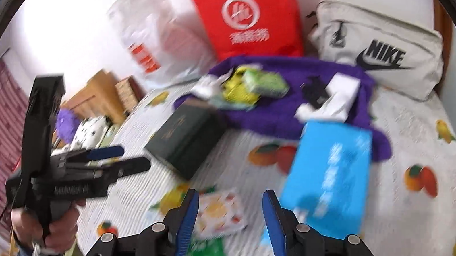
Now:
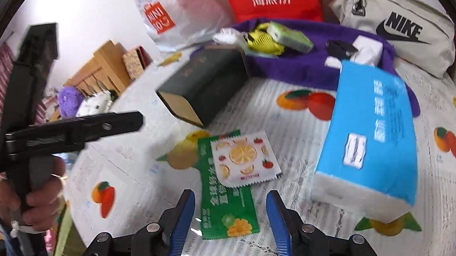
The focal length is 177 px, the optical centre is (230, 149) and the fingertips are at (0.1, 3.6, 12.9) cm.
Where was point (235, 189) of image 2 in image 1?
[209, 239]
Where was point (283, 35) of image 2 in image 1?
[256, 85]
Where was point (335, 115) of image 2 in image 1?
[291, 178]
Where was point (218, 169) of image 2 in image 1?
[197, 222]
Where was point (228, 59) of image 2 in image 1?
[203, 120]
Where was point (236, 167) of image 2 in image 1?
[211, 221]
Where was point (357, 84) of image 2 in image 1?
[316, 148]
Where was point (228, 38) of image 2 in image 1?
[205, 91]
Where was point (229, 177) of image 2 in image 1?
[205, 229]
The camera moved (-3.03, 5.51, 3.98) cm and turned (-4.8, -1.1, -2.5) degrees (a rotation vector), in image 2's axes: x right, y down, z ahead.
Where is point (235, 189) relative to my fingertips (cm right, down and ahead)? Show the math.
In image 1: (209, 239)
Lens distortion: too large to triangulate
Depth by eye ≈ 17.2 cm
Right of the camera = (x − centre x) × depth / focal length = (235 − 230) × 17.2 / 177 = 0.5 cm
Down from the camera = (y − centre y) × depth / focal length = (189 − 149) × 17.2 / 177 = 3.9 cm
Offset = (right, down, depth) − fingertips = (0.5, 3.9, 17.2) − (0.1, 3.6, 12.9) = (0.4, 0.3, 4.3) cm
Between the fingers? no
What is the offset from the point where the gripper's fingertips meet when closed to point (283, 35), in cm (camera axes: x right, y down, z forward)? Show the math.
In image 1: (256, 85)
Lens distortion: too large to triangulate
Depth by eye ≈ 23.5 cm
Right of the camera ≈ 8.6 cm
Down from the camera ≈ -18.6 cm
Offset = (right, down, depth) − fingertips = (8.6, -18.6, 23.5) − (0.1, 3.6, 12.9) = (8.5, -22.2, 10.6) cm
Between the fingers? no
